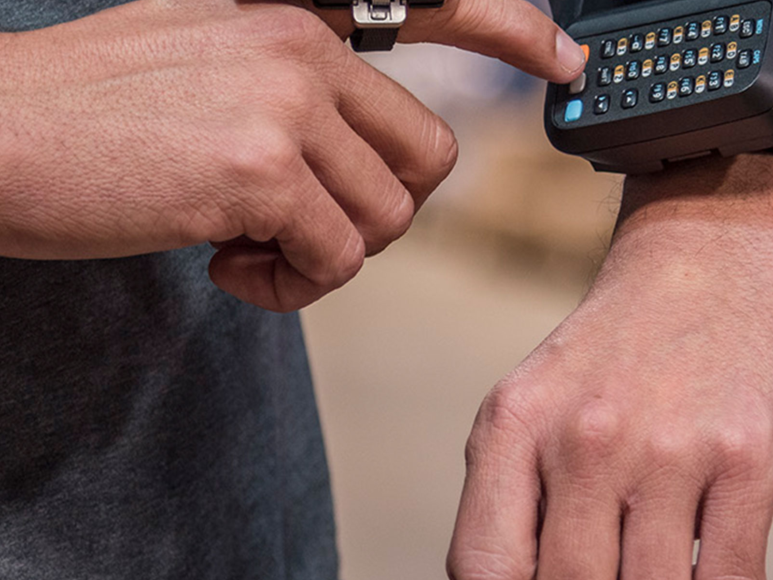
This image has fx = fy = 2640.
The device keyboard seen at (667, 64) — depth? 29.6in
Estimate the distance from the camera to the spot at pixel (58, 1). 29.9in
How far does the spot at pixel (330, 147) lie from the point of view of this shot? 27.2in
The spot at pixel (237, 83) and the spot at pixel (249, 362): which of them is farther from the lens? the spot at pixel (249, 362)
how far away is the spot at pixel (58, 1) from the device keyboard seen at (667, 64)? 6.9in
